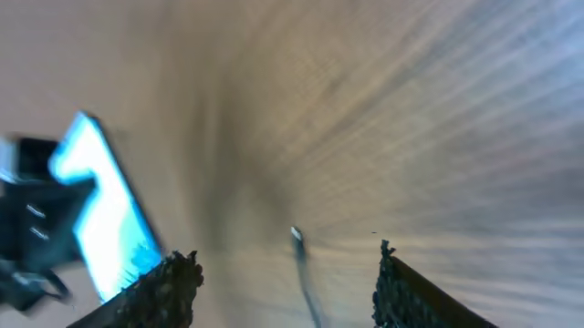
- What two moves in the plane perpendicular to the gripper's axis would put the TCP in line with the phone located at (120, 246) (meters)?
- Left by 0.121 m; down by 0.071 m.
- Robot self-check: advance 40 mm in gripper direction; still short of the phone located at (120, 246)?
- Yes.
